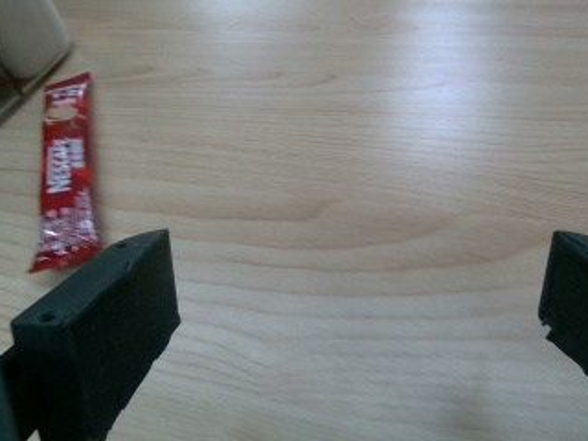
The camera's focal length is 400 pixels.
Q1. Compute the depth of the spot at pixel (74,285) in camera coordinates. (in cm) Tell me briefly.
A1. Somewhere near 7.0 centimetres.

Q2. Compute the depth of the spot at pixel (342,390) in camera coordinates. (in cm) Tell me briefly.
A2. Somewhere near 12.7 centimetres.

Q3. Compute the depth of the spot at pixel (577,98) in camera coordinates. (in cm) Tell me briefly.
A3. Somewhere near 19.8 centimetres.

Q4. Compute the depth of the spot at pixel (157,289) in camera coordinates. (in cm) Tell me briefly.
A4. Somewhere near 8.4 centimetres.

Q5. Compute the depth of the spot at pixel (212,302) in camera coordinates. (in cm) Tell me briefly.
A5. Somewhere near 15.3 centimetres.

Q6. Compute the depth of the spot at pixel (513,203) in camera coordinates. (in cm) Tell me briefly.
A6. Somewhere near 16.3 centimetres.

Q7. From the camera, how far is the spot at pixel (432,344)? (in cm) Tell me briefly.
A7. The camera is 13.2 centimetres from the spot at pixel (432,344).

